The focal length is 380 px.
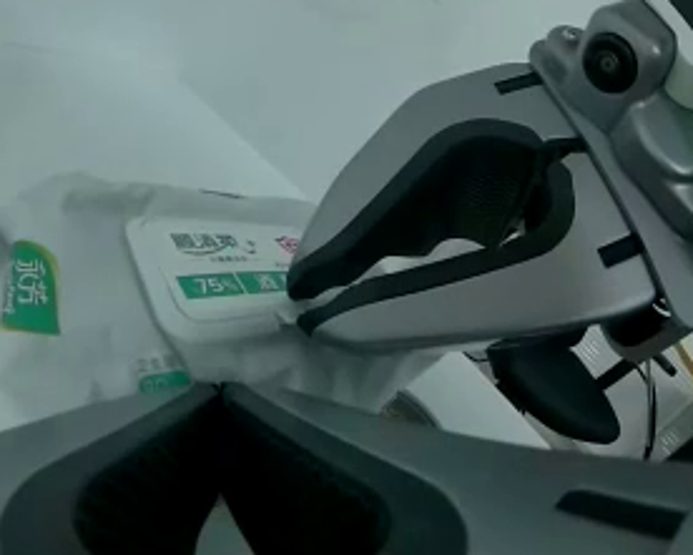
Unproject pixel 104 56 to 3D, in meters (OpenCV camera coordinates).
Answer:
(-0.301, -0.286, 0.366)

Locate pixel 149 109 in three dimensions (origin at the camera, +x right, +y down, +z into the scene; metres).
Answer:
(-0.200, -0.176, 0.332)

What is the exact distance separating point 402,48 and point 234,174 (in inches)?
26.66

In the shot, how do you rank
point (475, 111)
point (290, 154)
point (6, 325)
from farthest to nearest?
point (290, 154)
point (475, 111)
point (6, 325)

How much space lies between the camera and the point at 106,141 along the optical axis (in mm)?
242

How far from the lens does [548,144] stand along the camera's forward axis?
0.12m

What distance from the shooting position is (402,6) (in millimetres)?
697

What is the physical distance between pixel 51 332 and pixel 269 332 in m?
0.07

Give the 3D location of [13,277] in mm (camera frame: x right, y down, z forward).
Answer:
(-101, 4, 89)

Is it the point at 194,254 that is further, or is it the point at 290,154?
the point at 290,154

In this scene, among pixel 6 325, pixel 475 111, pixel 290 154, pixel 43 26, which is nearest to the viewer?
pixel 6 325

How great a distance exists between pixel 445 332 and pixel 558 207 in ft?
0.17

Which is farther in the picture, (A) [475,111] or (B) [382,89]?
(B) [382,89]

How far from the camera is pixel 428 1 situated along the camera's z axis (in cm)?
73.9

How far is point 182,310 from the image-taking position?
0.12 metres

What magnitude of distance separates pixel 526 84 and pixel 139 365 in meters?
0.16

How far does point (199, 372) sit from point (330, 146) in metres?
0.82

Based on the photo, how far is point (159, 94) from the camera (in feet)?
1.25

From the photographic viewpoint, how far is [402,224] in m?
0.13

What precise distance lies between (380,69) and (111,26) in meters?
0.60

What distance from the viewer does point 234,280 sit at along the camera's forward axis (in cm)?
13.5

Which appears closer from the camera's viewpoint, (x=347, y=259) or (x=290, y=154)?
(x=347, y=259)

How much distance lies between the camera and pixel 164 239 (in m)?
0.13
